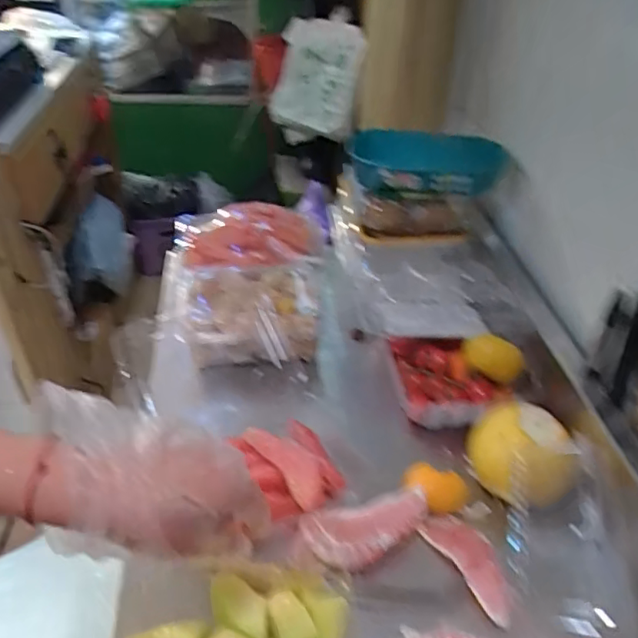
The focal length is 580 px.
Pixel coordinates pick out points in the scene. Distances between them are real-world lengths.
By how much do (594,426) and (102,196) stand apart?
1.667 m

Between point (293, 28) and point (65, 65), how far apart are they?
60.9 centimetres

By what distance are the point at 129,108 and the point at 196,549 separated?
6.404 feet

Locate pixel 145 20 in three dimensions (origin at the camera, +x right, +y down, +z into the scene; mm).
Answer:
(-628, -1081, 2105)

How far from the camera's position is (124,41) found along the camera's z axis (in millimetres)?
2298

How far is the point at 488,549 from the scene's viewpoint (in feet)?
1.663

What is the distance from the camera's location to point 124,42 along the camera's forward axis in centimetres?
229.9

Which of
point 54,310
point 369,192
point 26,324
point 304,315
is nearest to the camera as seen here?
point 304,315

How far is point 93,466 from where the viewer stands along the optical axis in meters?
0.316

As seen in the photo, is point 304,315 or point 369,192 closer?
point 304,315

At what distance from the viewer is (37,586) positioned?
1246mm

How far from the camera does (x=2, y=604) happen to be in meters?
1.227

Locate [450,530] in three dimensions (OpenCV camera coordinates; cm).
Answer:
(11.8, 18.9, 52.2)

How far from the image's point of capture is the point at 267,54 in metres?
1.906

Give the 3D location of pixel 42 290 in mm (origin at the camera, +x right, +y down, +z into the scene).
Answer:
(-573, -60, 1204)

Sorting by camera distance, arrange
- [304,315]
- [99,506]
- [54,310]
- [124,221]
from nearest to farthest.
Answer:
[99,506] → [304,315] → [54,310] → [124,221]

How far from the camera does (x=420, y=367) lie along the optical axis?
2.162 ft

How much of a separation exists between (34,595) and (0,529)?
0.570 feet

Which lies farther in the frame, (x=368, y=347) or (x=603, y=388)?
(x=368, y=347)

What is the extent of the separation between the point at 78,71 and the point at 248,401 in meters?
1.183

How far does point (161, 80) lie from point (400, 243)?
6.052 feet

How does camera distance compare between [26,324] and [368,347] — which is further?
[26,324]

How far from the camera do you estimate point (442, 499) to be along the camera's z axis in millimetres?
539
